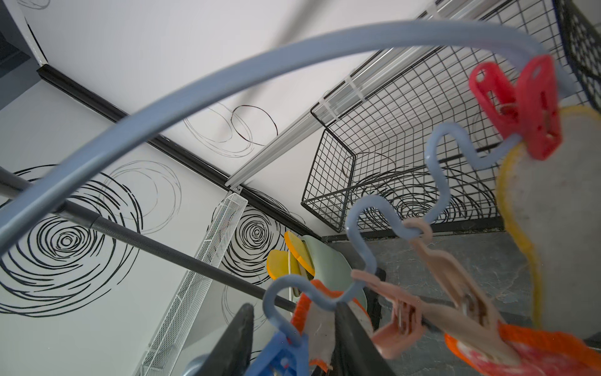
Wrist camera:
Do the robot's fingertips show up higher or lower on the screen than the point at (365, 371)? higher
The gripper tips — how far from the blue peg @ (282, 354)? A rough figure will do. ~2 centimeters
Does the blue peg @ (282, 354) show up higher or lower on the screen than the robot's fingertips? lower
